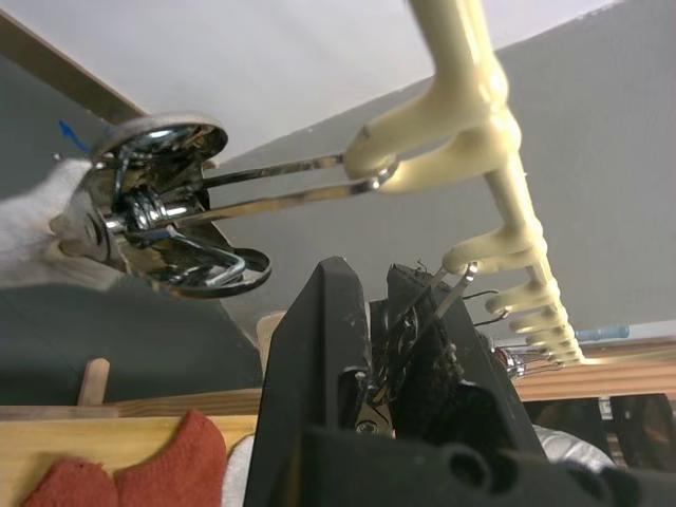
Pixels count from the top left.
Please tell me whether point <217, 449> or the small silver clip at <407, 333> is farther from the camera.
That would be point <217, 449>.
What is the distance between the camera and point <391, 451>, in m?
It's roughly 0.047 m from the lens.
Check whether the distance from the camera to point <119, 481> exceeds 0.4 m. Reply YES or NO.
NO.
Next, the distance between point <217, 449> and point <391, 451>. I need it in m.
Close to 0.279 m.
